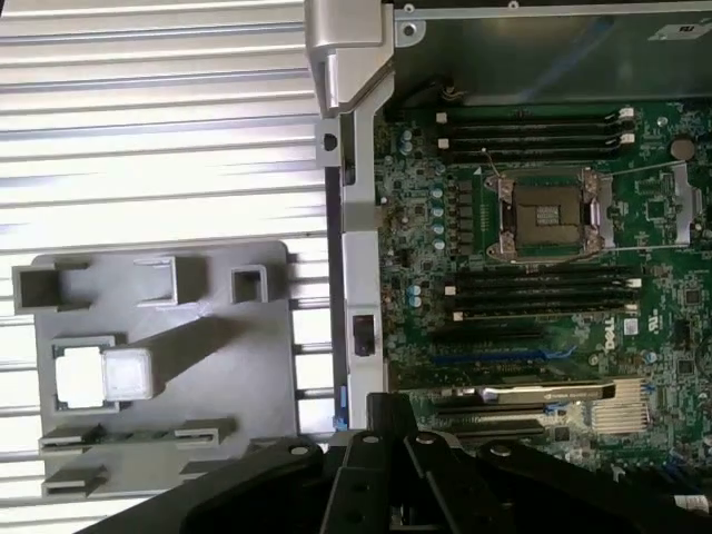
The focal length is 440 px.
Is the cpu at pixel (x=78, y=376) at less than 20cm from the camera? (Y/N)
N

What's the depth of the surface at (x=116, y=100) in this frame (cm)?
37.0cm

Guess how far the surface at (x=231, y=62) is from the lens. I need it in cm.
37.0cm

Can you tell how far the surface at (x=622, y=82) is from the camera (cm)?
32.7cm

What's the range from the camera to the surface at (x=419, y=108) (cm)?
35.8cm

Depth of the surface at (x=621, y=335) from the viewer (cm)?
36.5cm

